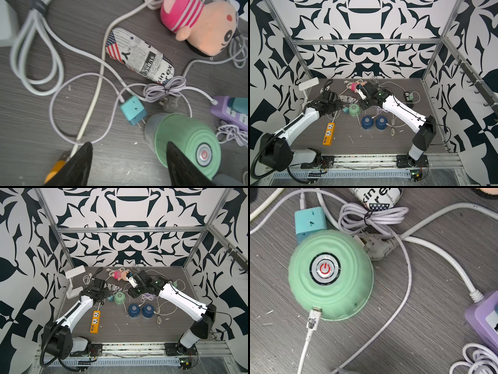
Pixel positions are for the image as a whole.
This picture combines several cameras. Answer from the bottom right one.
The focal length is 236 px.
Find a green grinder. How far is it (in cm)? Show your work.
Pixel: (331, 275)
Edges: (293, 254), (370, 294)
Span in pixels = sqrt((370 - 293)**2 + (294 - 254)**2) = 87 px
Real span ~ 8.1 cm
Distance from the camera = focal length * real span / span in pixels = 236 * 8.1 / 87 = 22.0 cm
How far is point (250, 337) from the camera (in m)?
0.330
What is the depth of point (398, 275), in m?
0.322
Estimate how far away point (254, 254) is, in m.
0.347
